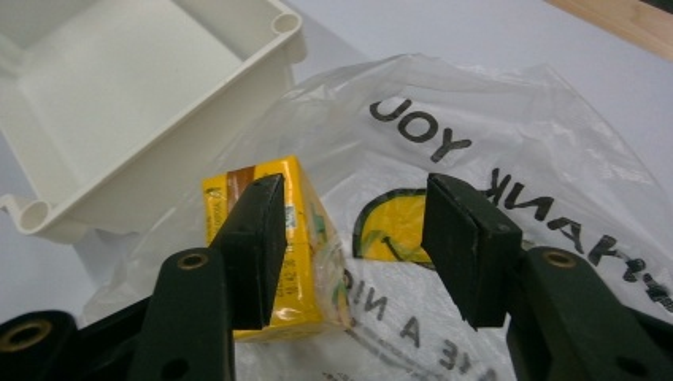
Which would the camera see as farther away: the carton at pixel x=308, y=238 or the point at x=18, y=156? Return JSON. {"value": "point at x=18, y=156"}
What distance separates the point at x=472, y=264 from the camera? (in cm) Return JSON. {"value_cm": 7.5}
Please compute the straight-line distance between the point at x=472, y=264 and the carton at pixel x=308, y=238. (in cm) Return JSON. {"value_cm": 6.4}
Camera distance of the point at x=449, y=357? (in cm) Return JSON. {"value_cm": 19.4}
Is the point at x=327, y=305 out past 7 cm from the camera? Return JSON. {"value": true}
